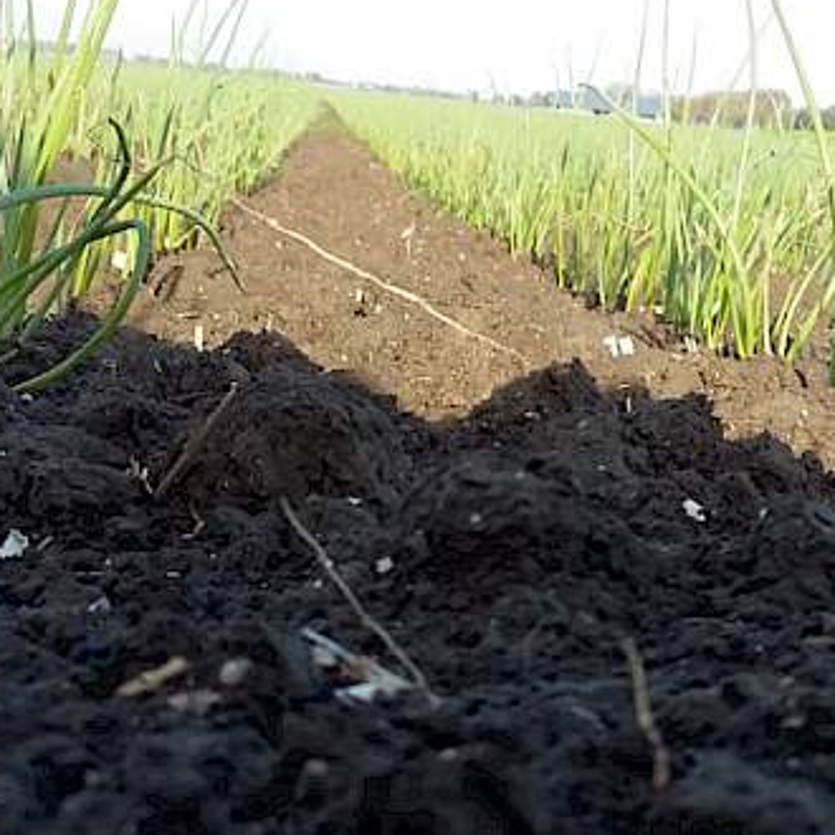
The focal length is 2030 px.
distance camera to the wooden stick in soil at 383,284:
111.3 cm
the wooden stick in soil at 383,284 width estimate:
0.6 cm
